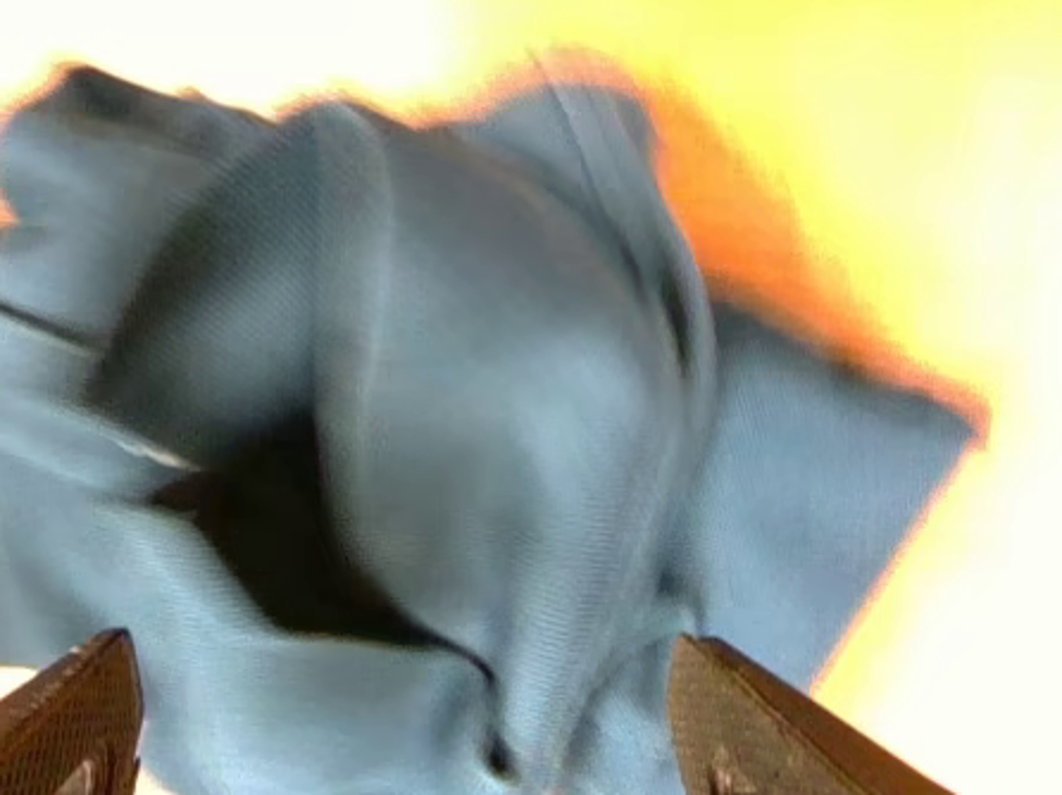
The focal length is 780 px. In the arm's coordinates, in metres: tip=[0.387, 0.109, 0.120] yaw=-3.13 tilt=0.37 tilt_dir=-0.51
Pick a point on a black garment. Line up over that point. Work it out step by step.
Black garment: at (510, 379)
Where the gripper would land: (539, 463)
Offset right in the picture ≈ -0.007 m
Offset up in the picture ≈ 0.018 m
Picture right, in the arm's axes = (cos(yaw), sin(yaw)) = (cos(-3.13), sin(-3.13)) = (-1.000, -0.012)
Picture up, in the arm's axes = (-sin(yaw), cos(yaw)) = (0.012, -1.000)
Move = offset right × picture right + offset up × picture up = -0.007 × (-1.000, -0.012) + 0.018 × (0.012, -1.000) = (0.007, -0.018) m
Target = tip + move = (0.387, 0.109) + (0.007, -0.018) = (0.394, 0.091) m
Distance to move = √(0.007² + (-0.018)²) = 0.019 m
Lined up before moving (within 0.02 m)? 0.019 < 0.02, so yes
